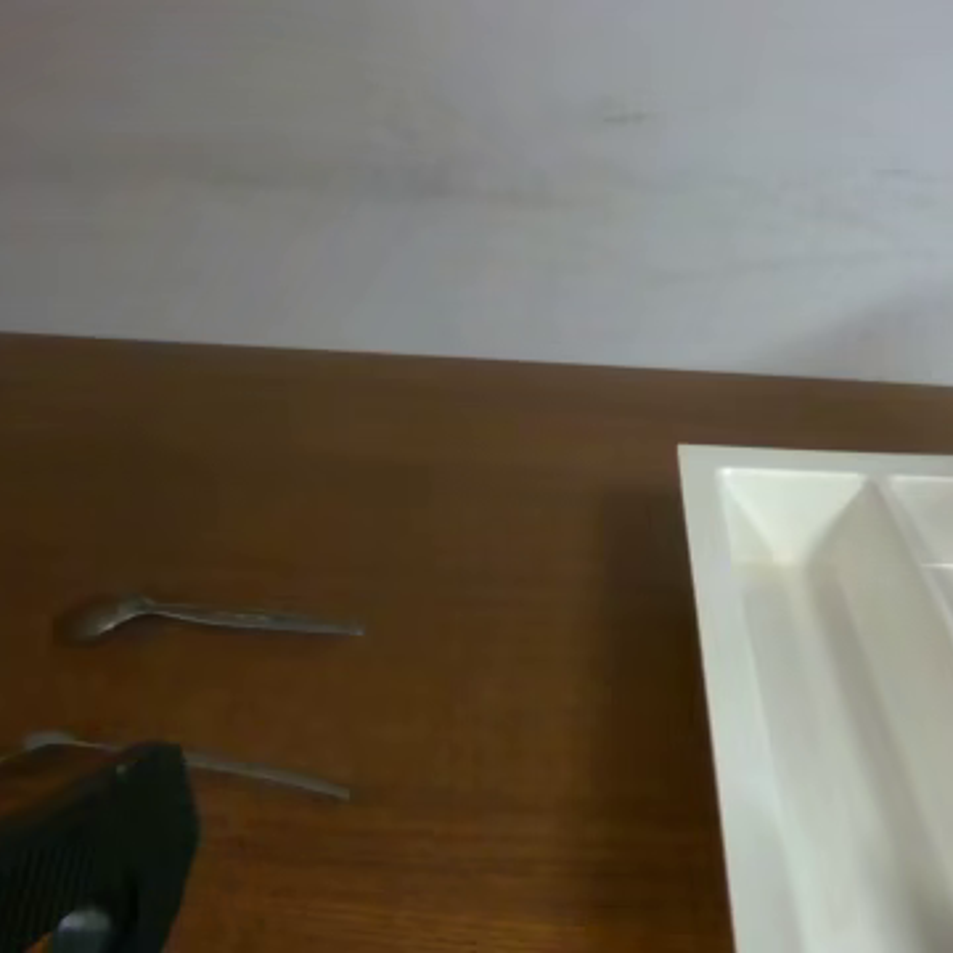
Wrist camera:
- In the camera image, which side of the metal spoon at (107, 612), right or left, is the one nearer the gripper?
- Right
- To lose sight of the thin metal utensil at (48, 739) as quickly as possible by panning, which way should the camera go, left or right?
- Right
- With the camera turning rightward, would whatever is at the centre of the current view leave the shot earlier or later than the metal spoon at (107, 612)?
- Later
